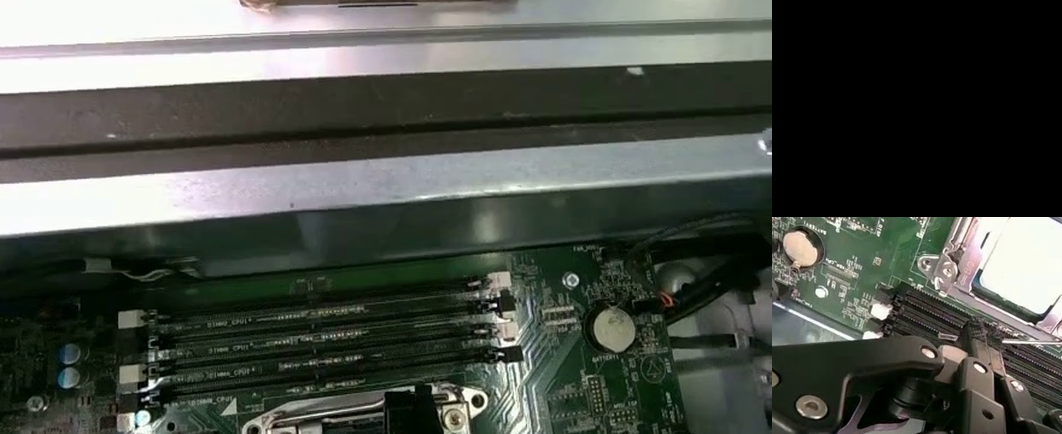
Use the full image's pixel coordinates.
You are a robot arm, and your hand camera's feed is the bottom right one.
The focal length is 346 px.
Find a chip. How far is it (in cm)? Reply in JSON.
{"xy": [1033, 258], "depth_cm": 16.3}
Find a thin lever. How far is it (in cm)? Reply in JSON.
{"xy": [1037, 341], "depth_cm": 19.6}
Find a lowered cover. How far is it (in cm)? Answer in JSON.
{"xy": [973, 239], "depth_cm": 16.4}
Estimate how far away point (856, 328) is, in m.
0.22
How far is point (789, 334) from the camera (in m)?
0.20
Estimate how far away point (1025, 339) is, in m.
0.20
